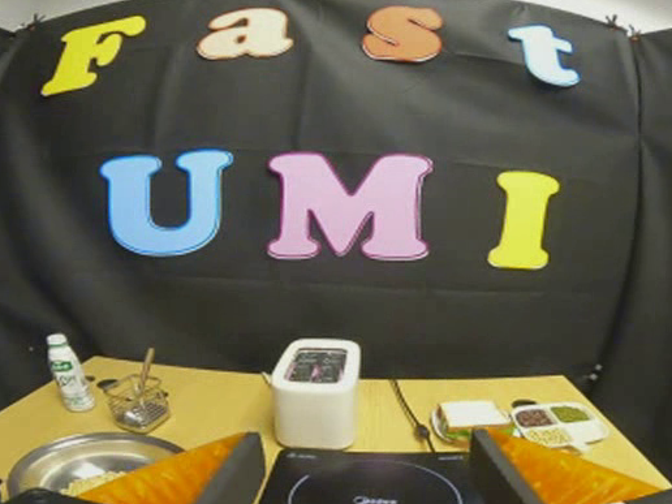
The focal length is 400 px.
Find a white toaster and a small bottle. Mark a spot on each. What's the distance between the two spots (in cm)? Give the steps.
White toaster: pixel (314, 377), depth ≈ 59.8 cm
Small bottle: pixel (65, 364), depth ≈ 56.1 cm
Offset in the image plane ≈ 48.4 cm
Depth offset = 59.8 − 56.1 = 3.7 cm
Distance = √(offset in the image plane² + depth offset²) = √(48.4² + 3.7²) = 48.5 cm
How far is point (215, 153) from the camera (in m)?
0.772
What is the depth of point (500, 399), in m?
0.802
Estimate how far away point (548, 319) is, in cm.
93.4
